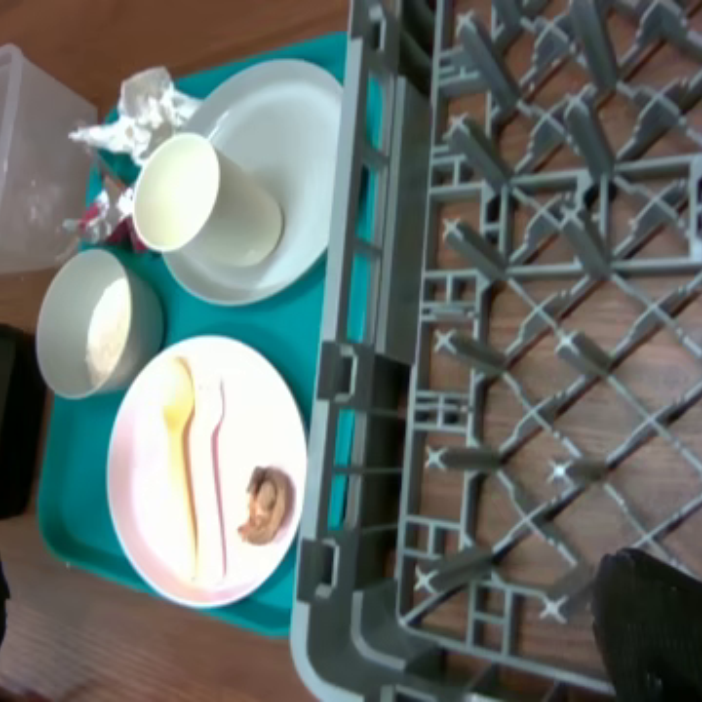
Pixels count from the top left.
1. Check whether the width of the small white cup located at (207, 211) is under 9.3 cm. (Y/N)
Y
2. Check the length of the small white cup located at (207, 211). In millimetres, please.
99 mm
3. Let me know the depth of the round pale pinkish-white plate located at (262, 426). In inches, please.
17.3 in
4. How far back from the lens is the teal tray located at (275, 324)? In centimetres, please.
45.3 cm
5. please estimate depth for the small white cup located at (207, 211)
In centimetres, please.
38.8 cm
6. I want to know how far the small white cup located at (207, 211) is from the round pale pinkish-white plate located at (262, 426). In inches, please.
5.9 in
